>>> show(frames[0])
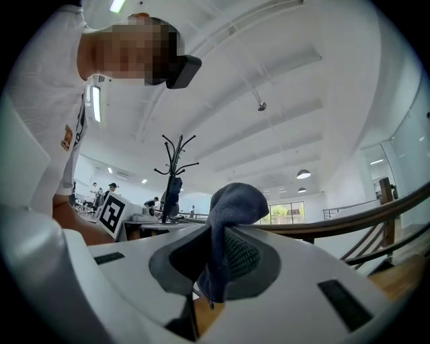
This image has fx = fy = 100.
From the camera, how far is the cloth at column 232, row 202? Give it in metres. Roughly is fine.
0.1m
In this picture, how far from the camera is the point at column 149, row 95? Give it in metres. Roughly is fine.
2.2m
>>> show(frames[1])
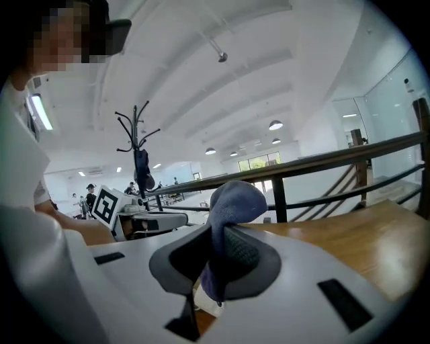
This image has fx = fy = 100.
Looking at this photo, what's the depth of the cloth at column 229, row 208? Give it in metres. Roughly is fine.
0.1m
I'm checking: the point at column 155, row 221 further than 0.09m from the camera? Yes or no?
yes
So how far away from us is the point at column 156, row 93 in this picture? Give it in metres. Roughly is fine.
2.6m
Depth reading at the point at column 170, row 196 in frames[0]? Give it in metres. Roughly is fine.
0.7m
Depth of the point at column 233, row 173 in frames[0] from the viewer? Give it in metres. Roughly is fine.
6.3m
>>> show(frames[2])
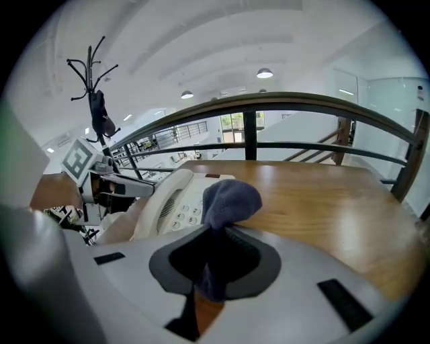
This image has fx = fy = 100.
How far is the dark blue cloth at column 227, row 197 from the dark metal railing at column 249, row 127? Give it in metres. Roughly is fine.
0.5m
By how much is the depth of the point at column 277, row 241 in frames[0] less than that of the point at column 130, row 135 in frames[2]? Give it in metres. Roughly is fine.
0.8m
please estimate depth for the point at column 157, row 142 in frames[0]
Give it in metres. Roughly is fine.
4.1m
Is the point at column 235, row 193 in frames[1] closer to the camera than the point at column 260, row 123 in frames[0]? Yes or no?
yes
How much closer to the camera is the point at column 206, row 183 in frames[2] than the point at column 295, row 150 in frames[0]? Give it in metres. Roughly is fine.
3.8m
